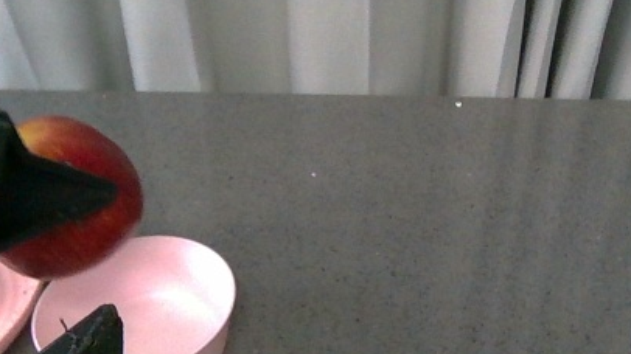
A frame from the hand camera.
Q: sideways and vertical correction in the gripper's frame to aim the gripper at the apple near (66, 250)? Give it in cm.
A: The gripper should go 14.7 cm to the left and 12.4 cm down.
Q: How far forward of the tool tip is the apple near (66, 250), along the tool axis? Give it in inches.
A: Close to 7.4 in.
